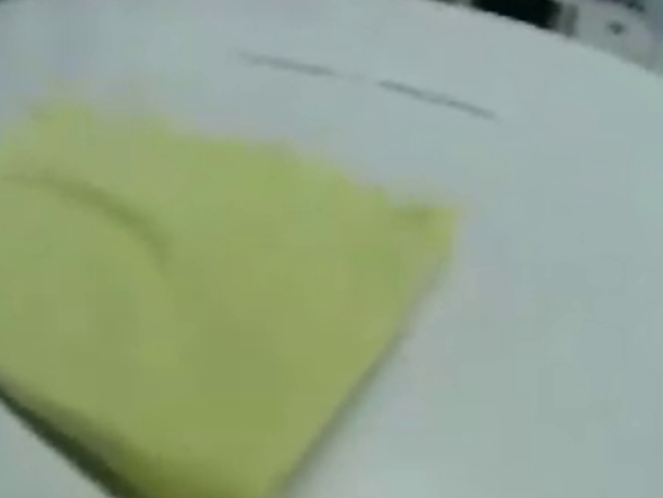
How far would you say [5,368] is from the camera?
16.9cm

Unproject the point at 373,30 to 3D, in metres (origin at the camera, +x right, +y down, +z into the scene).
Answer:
(0.074, -0.314, 0.648)

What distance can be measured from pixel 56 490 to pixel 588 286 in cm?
27.7

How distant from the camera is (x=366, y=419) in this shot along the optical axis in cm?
17.5

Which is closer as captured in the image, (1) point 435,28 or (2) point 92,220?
(2) point 92,220

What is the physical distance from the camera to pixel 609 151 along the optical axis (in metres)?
0.402

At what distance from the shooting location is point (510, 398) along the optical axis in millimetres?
187

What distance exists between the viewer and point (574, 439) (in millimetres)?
172

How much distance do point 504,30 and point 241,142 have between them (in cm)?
66.7

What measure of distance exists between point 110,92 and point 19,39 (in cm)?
48.9

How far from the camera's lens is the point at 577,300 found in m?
0.238

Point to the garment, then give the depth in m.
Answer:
(163, 304), 0.207 m

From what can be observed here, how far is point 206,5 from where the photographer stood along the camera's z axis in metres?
0.793

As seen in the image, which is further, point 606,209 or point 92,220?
point 606,209

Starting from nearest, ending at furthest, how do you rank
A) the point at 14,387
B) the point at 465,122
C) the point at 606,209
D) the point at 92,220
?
the point at 14,387, the point at 92,220, the point at 606,209, the point at 465,122

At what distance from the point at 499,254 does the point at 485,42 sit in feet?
1.778

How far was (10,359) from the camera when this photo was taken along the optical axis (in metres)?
0.173

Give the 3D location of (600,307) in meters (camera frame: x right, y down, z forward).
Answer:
(0.150, 0.028, 0.235)
